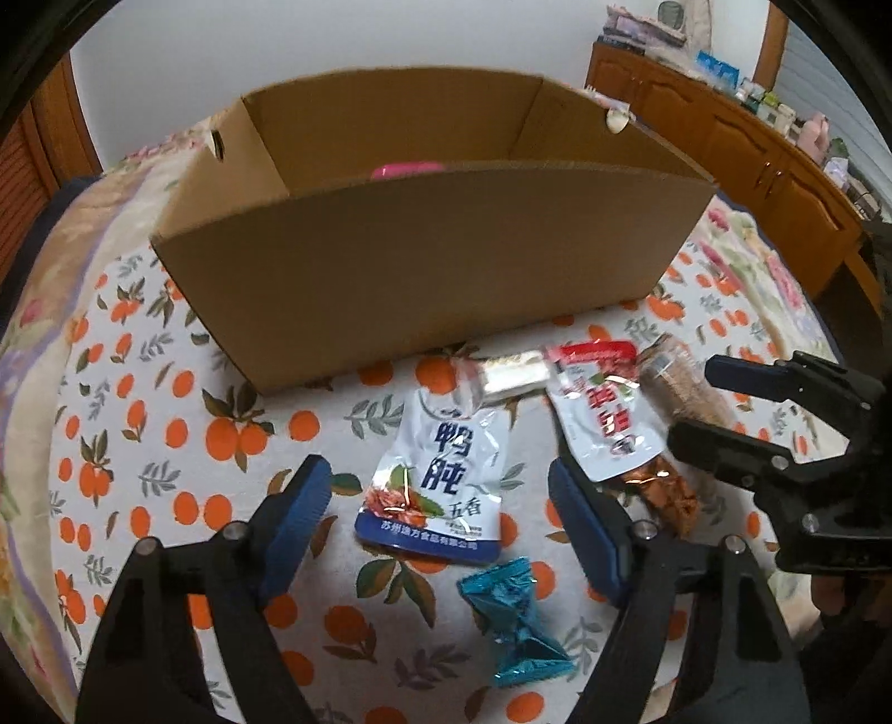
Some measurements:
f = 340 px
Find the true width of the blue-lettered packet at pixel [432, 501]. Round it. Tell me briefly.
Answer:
It's about 6 cm across.
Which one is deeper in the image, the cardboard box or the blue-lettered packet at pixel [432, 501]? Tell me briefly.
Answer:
That's the blue-lettered packet.
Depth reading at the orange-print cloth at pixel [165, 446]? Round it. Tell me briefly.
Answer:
Roughly 16 cm from the viewpoint.
